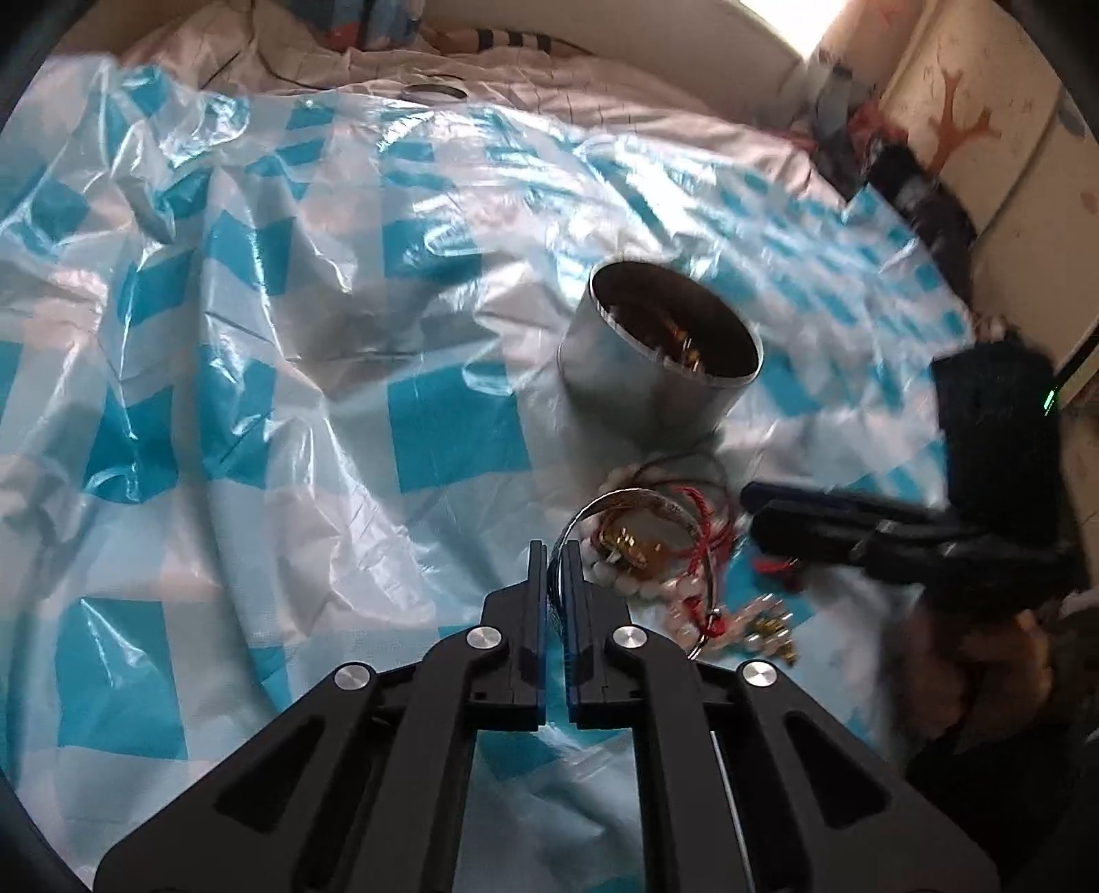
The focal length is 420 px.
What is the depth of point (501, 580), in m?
0.146
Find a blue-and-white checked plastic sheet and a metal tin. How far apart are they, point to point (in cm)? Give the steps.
Blue-and-white checked plastic sheet: at (288, 426), depth ≈ 14.3 cm
Metal tin: at (665, 404), depth ≈ 18.2 cm
Gap across the image ≈ 15.3 cm
Depth gap = 18.2 − 14.3 = 3.9 cm
Straight-line distance = √(gap across the image² + depth gap²) = √(15.3² + 3.9²) = 15.8 cm
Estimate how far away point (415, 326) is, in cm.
19.3
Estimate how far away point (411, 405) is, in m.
0.175
